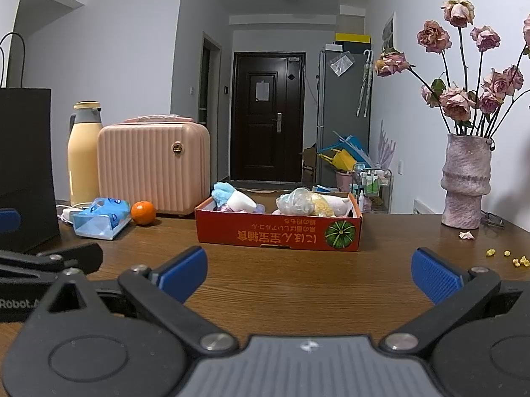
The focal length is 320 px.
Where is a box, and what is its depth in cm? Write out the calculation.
Position in the image: (219, 228)
Endpoints: (195, 218), (361, 222)
Size in pixels = √((361 − 195)² + (222 − 218)²) = 166 px
Physical size ≈ 32.4 cm
Depth = focal length × physical size / size in pixels = 320 × 32.4 / 166 = 62.5 cm
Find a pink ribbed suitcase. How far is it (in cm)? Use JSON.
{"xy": [156, 159], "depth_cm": 71.1}
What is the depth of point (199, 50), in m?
3.36
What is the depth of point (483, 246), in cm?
61.0
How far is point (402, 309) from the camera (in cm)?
39.3
